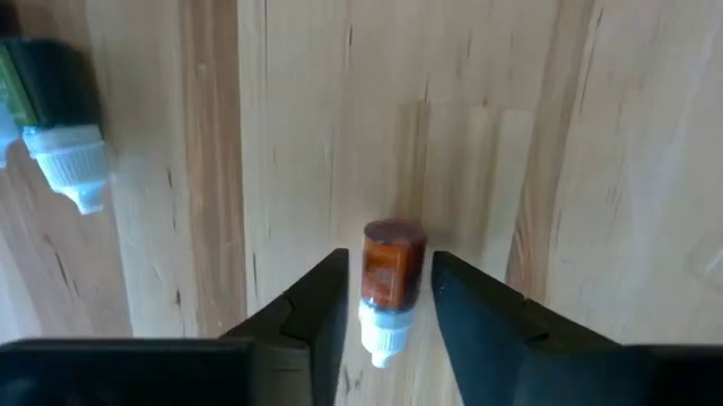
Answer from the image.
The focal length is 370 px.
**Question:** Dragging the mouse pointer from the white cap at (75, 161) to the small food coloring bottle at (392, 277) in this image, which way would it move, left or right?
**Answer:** right

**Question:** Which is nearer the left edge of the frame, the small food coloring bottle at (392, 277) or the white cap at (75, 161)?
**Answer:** the white cap

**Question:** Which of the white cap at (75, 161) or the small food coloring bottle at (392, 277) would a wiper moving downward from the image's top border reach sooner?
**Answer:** the white cap

